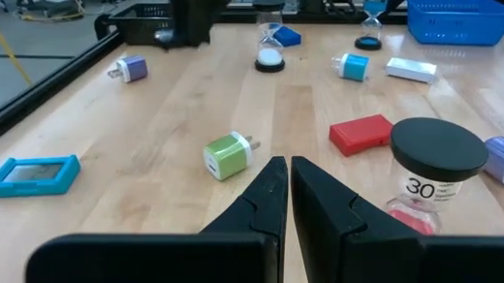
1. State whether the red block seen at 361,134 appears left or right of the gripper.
Should be right.
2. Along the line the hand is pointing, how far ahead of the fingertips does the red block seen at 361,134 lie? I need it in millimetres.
185 mm along the approach axis.
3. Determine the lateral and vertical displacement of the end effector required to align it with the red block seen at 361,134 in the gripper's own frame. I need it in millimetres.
Shift 91 mm to the right and 70 mm down.
